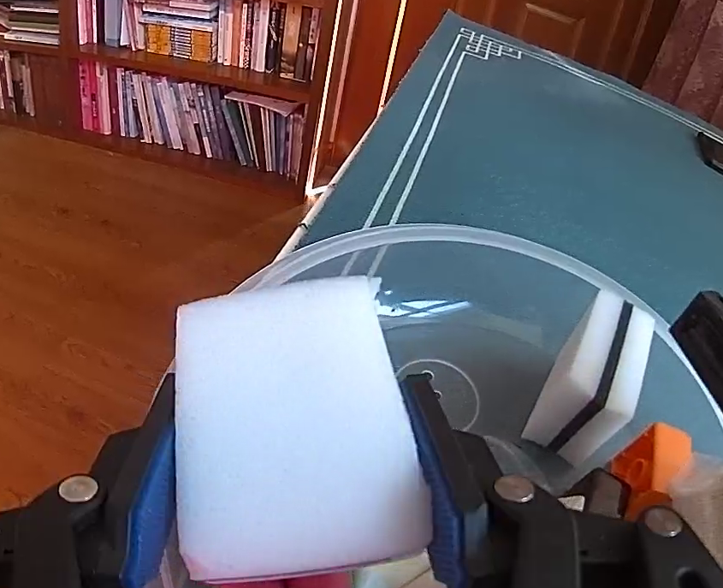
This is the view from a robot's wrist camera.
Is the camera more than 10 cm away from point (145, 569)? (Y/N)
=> N
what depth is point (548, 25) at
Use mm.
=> 1161
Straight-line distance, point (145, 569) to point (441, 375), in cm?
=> 15.5
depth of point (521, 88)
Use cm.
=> 45.3
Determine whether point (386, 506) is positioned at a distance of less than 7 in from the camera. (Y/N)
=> Y
